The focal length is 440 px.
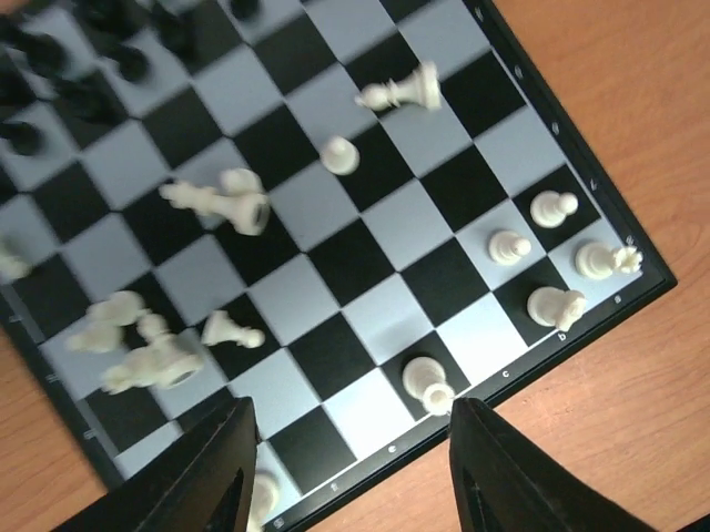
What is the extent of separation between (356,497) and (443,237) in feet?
0.420

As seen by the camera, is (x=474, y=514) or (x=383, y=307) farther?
(x=383, y=307)

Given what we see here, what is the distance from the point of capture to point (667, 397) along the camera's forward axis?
0.218 meters

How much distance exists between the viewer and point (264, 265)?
0.202 m

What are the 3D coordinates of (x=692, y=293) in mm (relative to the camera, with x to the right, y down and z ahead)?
(174, 13, 218)

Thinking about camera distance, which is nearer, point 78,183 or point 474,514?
point 474,514

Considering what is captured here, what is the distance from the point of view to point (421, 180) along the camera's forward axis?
0.202 m

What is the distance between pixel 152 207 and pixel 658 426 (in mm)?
272

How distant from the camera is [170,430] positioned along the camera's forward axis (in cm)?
20.2

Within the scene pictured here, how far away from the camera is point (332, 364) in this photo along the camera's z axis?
0.201 meters

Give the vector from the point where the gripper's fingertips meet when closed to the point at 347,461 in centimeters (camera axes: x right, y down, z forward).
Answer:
(-0.2, 5.6, 10.6)

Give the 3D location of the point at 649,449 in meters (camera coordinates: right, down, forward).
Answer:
(0.151, 0.092, 0.218)

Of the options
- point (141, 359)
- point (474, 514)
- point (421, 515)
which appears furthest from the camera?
point (421, 515)

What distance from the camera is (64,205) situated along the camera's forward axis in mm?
202

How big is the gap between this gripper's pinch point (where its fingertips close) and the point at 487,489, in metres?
0.030

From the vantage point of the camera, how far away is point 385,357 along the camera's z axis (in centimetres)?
20.1

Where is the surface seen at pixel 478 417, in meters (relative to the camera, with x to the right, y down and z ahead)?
(0.024, 0.028, 0.081)

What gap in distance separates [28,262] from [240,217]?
0.108 metres

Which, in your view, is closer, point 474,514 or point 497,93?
point 474,514

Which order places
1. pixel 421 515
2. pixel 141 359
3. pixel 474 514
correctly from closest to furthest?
1. pixel 474 514
2. pixel 141 359
3. pixel 421 515

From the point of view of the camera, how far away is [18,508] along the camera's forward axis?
21.8 centimetres

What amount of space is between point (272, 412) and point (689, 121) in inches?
9.97

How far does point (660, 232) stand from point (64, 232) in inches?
11.51

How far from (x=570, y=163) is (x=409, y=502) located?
0.184m

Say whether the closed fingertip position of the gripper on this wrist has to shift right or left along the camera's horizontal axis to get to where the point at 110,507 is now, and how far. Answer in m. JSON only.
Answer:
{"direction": "left", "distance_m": 0.031}

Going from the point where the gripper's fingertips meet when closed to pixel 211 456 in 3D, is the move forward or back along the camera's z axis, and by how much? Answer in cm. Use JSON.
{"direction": "back", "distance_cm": 2.2}

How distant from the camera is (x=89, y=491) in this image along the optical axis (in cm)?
21.8
